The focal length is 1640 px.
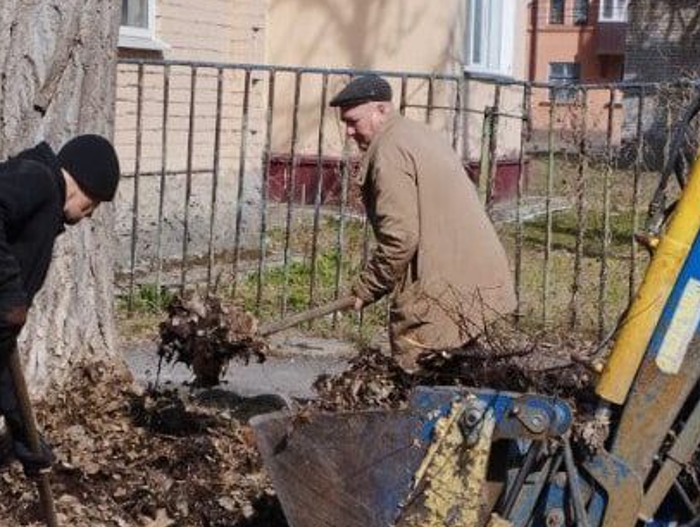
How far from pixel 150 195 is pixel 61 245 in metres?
7.02

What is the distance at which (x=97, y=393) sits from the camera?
669 centimetres

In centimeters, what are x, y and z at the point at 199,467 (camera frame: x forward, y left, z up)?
(622, 58, -78)

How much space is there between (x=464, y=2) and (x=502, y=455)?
14.2 metres

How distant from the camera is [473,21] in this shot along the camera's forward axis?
20.2 m

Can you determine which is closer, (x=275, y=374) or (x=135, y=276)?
(x=275, y=374)

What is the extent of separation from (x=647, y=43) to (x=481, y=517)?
41588 mm

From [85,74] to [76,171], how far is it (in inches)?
68.5

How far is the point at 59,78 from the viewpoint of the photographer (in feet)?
21.7

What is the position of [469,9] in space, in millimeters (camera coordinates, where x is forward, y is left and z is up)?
(19343, -1382, 2940)

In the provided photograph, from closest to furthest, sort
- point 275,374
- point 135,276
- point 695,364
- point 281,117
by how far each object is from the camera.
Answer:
point 695,364, point 275,374, point 135,276, point 281,117

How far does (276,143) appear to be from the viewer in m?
17.7

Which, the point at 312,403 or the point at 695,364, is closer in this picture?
the point at 695,364

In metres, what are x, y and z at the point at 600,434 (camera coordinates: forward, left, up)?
(4.78, -0.73, -0.50)

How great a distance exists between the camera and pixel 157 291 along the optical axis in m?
10.7

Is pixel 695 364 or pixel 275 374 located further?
pixel 275 374

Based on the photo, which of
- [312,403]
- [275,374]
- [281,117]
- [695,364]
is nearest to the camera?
[695,364]

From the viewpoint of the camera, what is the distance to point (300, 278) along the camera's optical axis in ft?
41.0

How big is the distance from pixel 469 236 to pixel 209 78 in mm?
9320

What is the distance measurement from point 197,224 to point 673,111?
529 cm

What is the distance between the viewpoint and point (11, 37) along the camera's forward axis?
256 inches

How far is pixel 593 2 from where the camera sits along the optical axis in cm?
5477

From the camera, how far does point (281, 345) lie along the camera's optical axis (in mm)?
9901
